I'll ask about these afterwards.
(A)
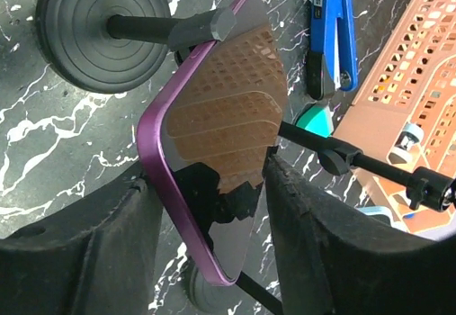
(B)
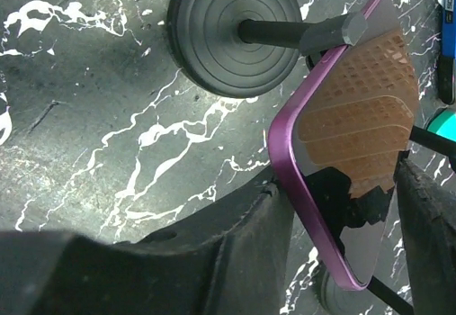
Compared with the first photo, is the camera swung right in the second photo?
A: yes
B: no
B
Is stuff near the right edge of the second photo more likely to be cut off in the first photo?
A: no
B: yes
A
